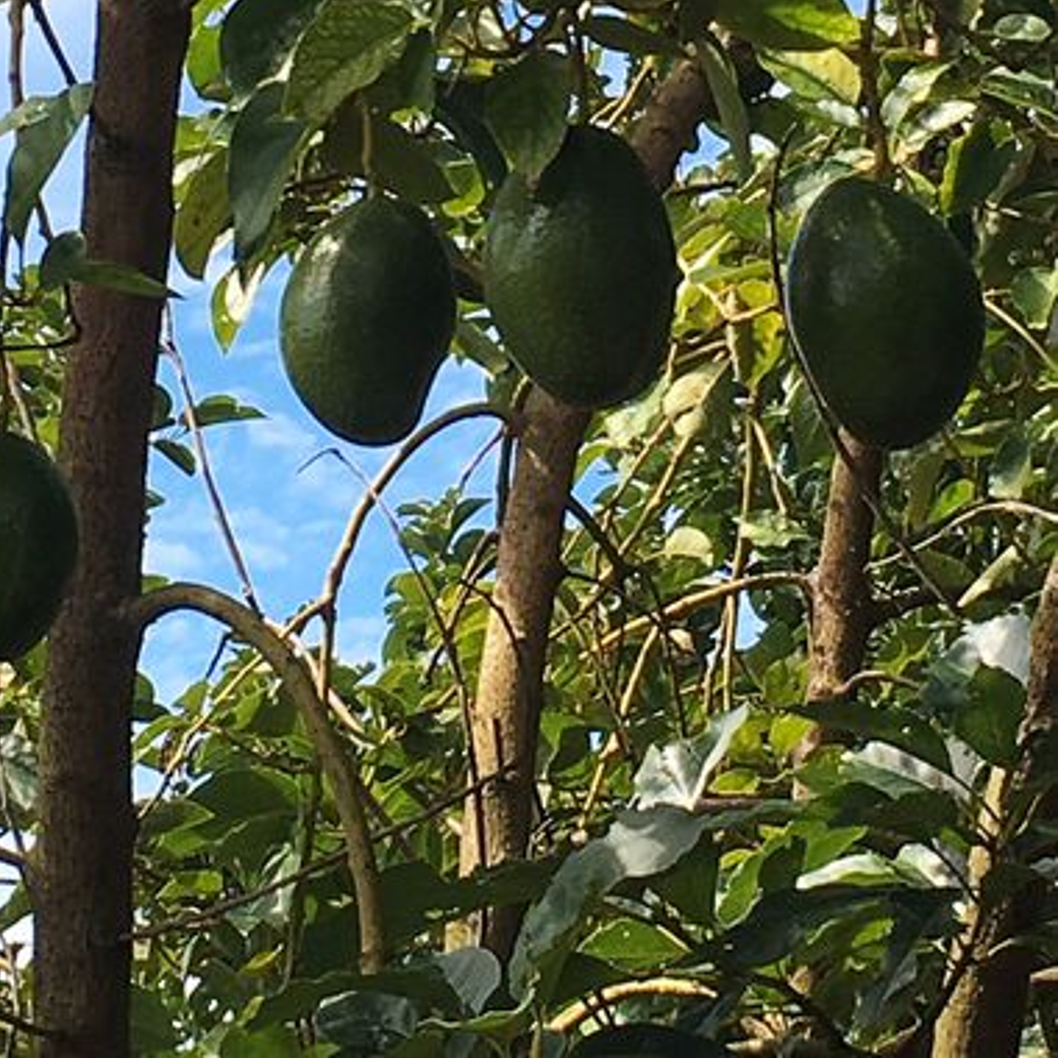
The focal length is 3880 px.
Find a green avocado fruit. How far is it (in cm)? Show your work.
Location: (883, 313)
Edges: (853, 176), (914, 444)
Apparent span = sqrt((914 - 853)**2 + (444 - 176)**2) = 275 px
Real span ~ 12.1 cm
Distance from the camera = focal length * real span / apparent span = 3880 * 12.1 / 275 = 170.7 cm
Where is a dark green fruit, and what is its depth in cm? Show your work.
Location: (583, 271)
Edges: (577, 126), (588, 405)
Apparent span = sqrt((588 - 577)**2 + (405 - 126)**2) = 279 px
Real span ~ 12.3 cm
Distance from the camera = focal length * real span / apparent span = 3880 * 12.3 / 279 = 171.1 cm
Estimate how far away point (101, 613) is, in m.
1.926
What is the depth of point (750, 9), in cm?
172.4
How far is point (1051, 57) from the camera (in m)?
2.411
